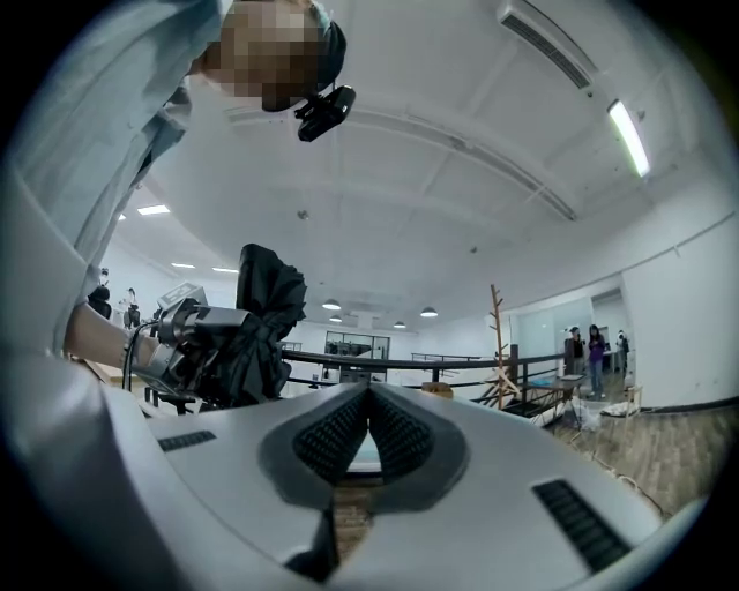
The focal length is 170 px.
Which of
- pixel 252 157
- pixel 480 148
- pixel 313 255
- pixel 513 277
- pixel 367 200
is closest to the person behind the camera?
pixel 480 148

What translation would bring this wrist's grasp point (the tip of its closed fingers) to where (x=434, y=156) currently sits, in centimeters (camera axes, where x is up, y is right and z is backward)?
(200.8, 88.7, -188.6)

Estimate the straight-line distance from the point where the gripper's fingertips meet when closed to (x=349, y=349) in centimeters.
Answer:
773.4

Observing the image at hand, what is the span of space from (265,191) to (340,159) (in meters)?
1.510

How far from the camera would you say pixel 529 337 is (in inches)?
170.35

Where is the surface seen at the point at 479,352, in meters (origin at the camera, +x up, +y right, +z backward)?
(-1.897, 3.518, -5.015)

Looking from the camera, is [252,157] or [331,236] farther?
[331,236]

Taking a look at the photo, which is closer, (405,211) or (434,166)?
(434,166)

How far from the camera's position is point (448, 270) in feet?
16.937

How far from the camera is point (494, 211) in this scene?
9.193ft

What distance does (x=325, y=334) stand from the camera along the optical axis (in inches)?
291.44

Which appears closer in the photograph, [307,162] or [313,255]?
[307,162]

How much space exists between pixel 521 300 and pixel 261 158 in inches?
227.62

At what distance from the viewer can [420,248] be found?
4.326 meters

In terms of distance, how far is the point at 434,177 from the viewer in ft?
7.746

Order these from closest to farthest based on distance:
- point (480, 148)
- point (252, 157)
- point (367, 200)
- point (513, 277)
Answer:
1. point (480, 148)
2. point (252, 157)
3. point (367, 200)
4. point (513, 277)

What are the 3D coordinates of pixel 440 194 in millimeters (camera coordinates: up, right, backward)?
(1758, 1193, -2682)

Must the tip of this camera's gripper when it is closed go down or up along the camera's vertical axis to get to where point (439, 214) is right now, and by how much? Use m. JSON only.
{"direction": "up", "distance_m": 1.660}

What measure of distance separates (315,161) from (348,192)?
80.1 centimetres

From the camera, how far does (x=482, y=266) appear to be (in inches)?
181.61

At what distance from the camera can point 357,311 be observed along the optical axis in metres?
7.371

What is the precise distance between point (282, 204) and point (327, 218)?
0.970 m

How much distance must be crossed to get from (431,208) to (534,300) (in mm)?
3040

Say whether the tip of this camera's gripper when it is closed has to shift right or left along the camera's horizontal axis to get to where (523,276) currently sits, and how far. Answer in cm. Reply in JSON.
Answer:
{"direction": "right", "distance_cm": 357.9}

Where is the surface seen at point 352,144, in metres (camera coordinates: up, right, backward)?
(2.081, -0.271, -1.961)

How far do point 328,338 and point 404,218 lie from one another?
19.496ft

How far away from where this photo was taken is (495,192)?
2.366m
